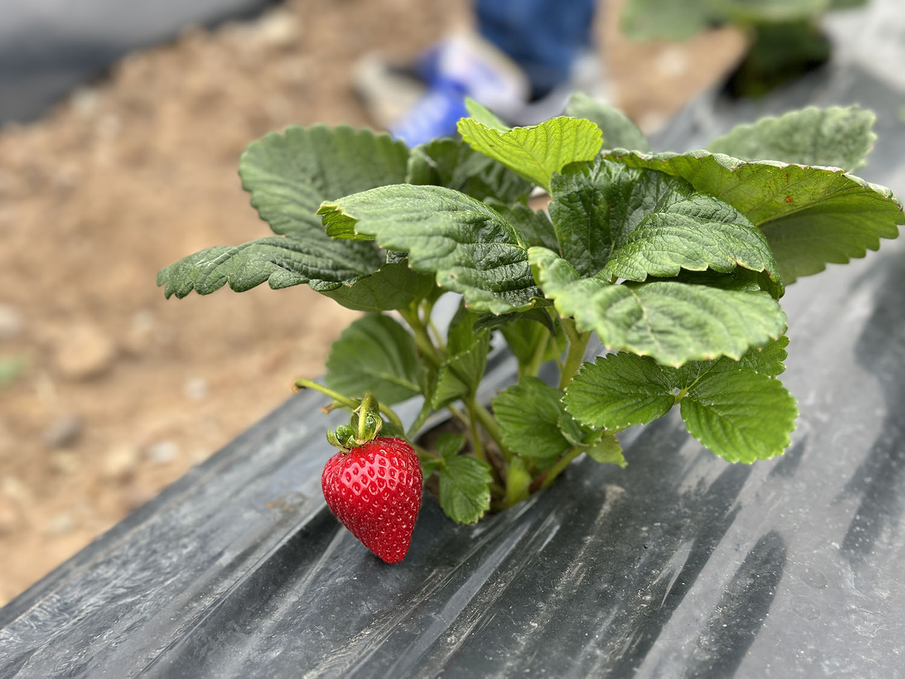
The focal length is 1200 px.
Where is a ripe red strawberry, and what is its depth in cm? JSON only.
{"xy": [376, 494], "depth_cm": 39.7}
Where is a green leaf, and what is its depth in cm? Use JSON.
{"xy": [301, 267], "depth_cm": 40.6}
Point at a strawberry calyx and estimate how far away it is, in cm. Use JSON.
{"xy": [358, 425], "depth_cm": 40.1}
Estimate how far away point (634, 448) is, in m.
0.487
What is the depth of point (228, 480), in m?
0.514
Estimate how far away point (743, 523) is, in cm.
44.6
